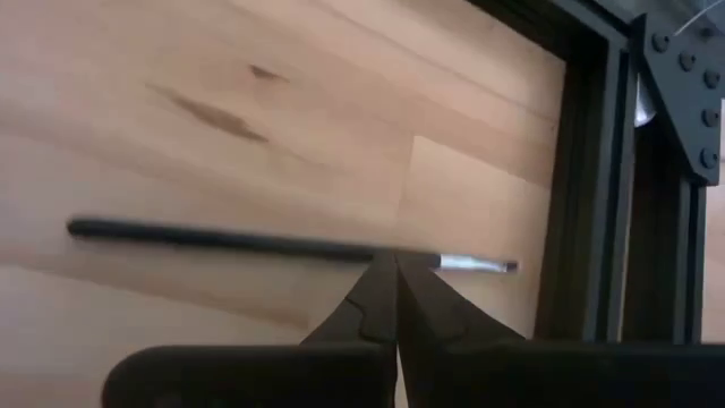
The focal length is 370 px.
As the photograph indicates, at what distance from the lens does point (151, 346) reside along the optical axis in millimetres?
96

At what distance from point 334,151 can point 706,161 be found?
0.176m

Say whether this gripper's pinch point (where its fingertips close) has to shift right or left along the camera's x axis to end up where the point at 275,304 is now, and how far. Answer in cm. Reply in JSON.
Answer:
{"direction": "left", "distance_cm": 3.5}

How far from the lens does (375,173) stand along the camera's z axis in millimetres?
127

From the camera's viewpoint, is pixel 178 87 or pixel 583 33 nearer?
pixel 178 87

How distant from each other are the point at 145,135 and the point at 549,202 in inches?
6.06

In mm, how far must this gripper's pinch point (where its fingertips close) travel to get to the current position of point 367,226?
20

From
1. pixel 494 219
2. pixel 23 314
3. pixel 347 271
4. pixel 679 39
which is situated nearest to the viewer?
pixel 23 314

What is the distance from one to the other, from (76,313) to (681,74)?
0.249m

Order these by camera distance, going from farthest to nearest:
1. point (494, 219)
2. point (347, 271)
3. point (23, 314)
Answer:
point (494, 219) → point (347, 271) → point (23, 314)

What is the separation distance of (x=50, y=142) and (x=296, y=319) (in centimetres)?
7.9

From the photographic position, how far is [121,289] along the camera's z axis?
0.094 meters

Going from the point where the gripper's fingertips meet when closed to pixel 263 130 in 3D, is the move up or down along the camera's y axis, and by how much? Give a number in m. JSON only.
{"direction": "up", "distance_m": 0.042}

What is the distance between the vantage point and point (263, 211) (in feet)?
0.362

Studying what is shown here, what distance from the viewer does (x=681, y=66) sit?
17.0 cm

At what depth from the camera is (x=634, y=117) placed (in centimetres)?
16.1

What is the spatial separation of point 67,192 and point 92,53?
37mm

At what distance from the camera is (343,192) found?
0.398 ft

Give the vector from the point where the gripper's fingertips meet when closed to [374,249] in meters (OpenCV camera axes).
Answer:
(-0.006, -0.004, 0.013)

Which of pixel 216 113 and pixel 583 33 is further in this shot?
pixel 583 33

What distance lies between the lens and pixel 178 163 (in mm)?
102

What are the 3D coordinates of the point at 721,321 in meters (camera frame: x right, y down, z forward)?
(0.187, 0.059, 0.189)

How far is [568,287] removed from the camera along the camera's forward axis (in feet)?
0.477

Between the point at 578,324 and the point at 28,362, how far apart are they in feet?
0.558

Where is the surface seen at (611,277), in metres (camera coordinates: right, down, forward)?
(0.102, 0.029, 0.148)

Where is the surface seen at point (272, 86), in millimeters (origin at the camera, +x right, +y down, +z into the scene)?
(-27, -37, 115)
